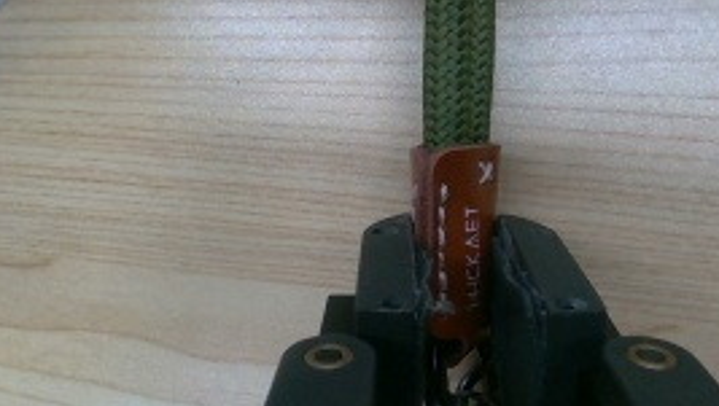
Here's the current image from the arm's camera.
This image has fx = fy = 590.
> Which is closest to the camera between pixel [311, 332] and pixel [486, 181]?
I'd say pixel [486, 181].
> Which is closest to the camera between the green-strapped keychain at [459, 33] and pixel [650, 329]?
I'd say the green-strapped keychain at [459, 33].
> Which is closest to the camera between pixel [448, 243] and pixel [170, 1]?
I'd say pixel [448, 243].
